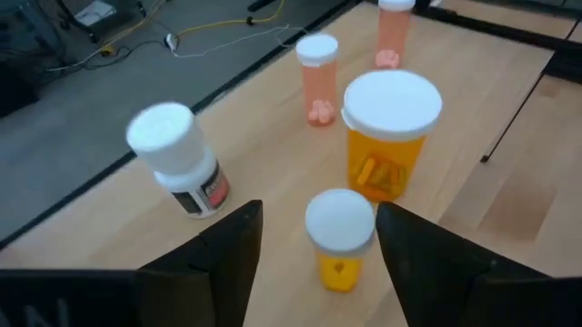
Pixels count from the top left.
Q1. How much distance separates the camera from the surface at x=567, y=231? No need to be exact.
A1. Roughly 0.30 metres

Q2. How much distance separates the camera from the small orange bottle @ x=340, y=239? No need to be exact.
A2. Roughly 0.11 metres

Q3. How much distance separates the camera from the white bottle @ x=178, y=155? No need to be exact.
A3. Roughly 0.15 metres

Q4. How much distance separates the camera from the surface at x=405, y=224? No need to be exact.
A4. Roughly 0.08 metres

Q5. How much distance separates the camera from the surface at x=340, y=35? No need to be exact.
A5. Roughly 0.30 metres

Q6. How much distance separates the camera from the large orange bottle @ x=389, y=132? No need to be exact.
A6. Roughly 0.13 metres

